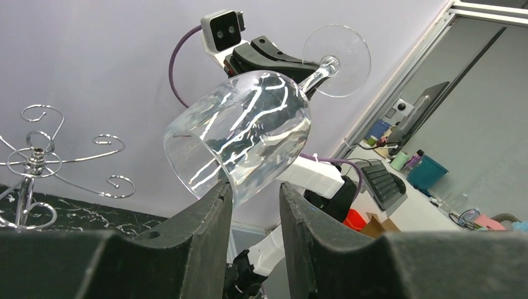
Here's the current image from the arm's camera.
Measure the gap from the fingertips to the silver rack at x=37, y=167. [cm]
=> 34.7 cm.
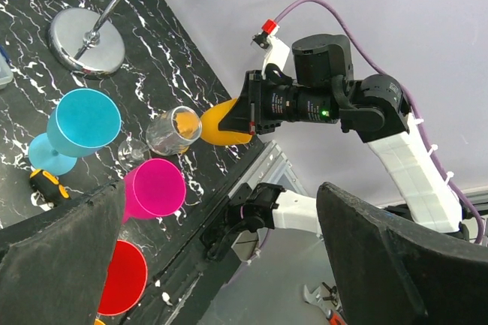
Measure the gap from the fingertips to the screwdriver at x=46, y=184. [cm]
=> 43.3 cm.
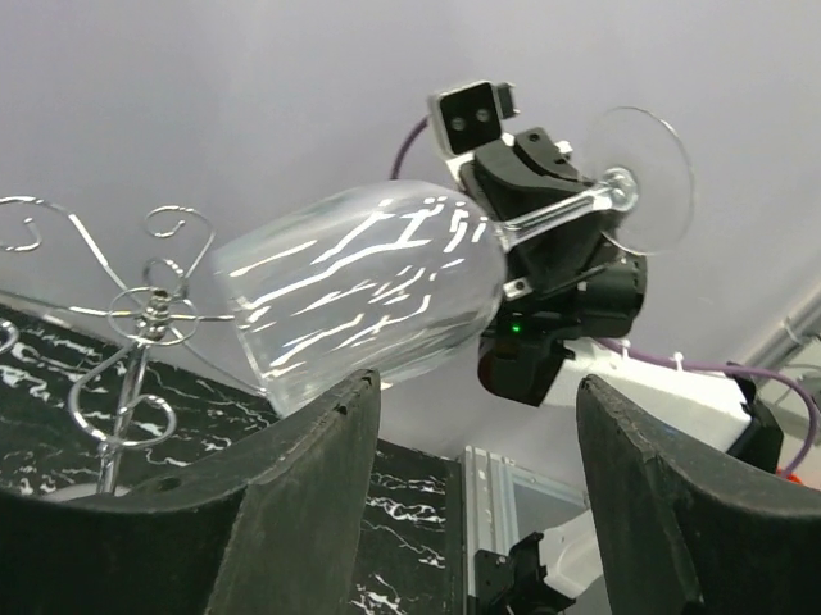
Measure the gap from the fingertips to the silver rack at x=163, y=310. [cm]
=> 31.7 cm.
